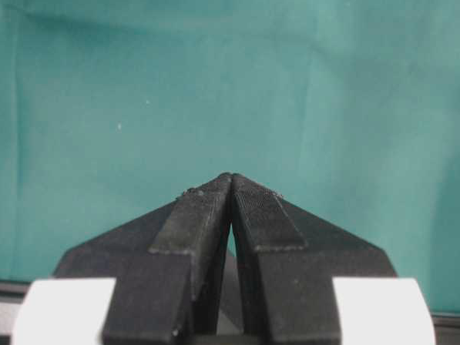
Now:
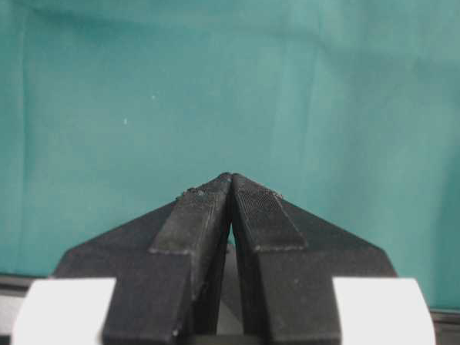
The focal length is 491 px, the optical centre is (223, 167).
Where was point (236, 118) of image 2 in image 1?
[231, 122]
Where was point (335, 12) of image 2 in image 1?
[330, 15]
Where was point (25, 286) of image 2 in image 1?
[20, 292]
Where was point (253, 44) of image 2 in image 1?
[248, 47]
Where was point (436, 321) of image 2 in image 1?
[435, 324]
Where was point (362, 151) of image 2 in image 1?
[358, 154]
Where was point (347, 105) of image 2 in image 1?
[343, 108]
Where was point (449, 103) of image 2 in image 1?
[446, 105]
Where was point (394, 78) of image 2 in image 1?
[390, 80]
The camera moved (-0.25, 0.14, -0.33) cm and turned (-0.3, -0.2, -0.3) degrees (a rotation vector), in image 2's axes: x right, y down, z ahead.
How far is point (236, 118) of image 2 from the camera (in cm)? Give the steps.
In image 1: (231, 122)
Lens distortion: small
Without the rotation = (231, 122) rotated by (0.3, 0.2, 0.3) degrees = (233, 119)
Shift in x = 233 - 236 = -3 px, too small to triangulate
Depth by eye: about 43.3 cm
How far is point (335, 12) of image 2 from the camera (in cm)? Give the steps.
In image 1: (330, 15)
Lens distortion: small
Without the rotation = (330, 15) rotated by (0.3, 0.2, 0.3) degrees = (333, 13)
Shift in x = 333 - 335 = -2 px, too small to triangulate
Depth by eye: about 42.2 cm
